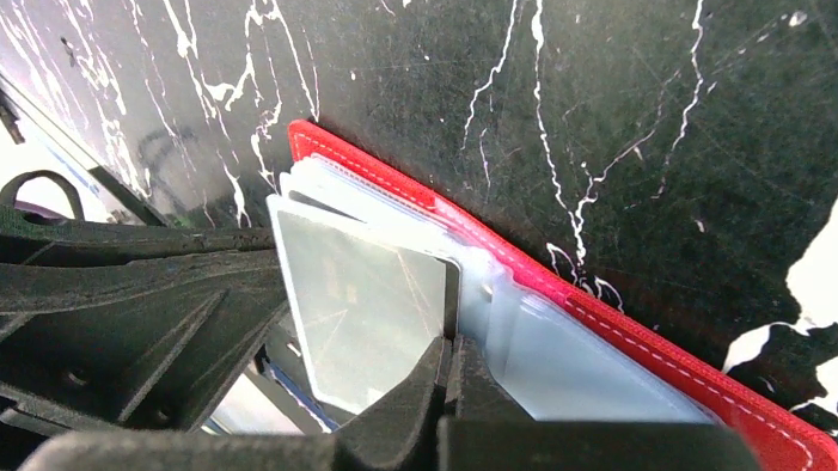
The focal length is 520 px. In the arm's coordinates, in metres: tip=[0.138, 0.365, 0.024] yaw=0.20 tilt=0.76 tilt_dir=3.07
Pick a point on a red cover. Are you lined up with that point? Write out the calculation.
Red cover: pixel (796, 451)
Going straight down, the gripper lands at: (473, 330)
Error right in the image ≈ 0.083 m
Error up in the image ≈ 0.023 m (measured in the arm's xy plane; from this camera angle, the point appears below the landing spot)
Image right, in the arm's axes = (cos(yaw), sin(yaw)) = (cos(0.20), sin(0.20)) = (0.980, 0.199)
Image up, in the arm's axes = (-sin(yaw), cos(yaw)) = (-0.199, 0.980)
Move = error right × image right + error up × image up = 0.083 × (0.980, 0.199) + 0.023 × (-0.199, 0.980) = (0.077, 0.039) m
Target = tip + move = (0.138, 0.365) + (0.077, 0.039) = (0.215, 0.404) m
Distance to move = √(0.077² + 0.039²) = 0.086 m
Lined up (within 0.02 m)? 0.086 ≥ 0.02, so no
